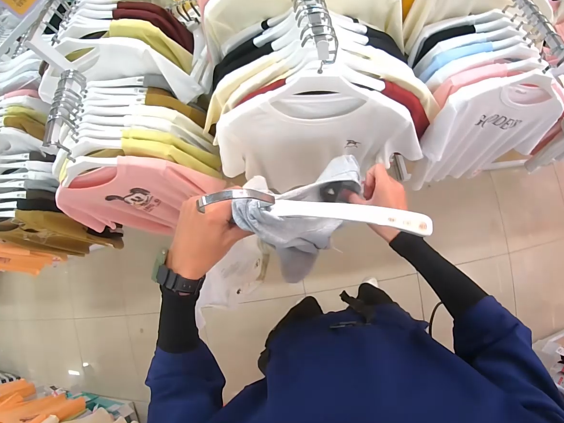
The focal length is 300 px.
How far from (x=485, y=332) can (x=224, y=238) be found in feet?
1.248

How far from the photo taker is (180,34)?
2.191ft

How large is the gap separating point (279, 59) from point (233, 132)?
0.567ft

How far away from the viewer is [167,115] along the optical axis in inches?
25.56

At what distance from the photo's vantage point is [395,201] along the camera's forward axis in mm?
420

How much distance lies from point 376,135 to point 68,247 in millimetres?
1310

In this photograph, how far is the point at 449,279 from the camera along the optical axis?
0.397 m

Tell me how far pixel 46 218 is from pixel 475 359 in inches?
44.16

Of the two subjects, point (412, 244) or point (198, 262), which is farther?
point (412, 244)

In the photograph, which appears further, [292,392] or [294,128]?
[294,128]

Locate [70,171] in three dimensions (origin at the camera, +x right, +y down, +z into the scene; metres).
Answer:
(-0.511, -0.109, 0.568)

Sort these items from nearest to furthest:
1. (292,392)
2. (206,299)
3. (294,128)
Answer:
(292,392)
(206,299)
(294,128)

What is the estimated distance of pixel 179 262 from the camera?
31.7 centimetres

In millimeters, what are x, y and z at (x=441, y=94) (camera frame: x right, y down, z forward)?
(345, -272, 548)

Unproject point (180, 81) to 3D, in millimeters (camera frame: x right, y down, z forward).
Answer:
(-261, -332, 662)

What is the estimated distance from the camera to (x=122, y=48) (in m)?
0.518

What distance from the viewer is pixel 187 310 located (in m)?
0.350

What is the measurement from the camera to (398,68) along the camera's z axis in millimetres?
523

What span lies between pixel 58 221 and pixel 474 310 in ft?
3.777

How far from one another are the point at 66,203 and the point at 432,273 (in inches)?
34.83

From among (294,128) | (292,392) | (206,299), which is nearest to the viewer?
(292,392)

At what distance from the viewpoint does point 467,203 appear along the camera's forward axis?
158.5 centimetres
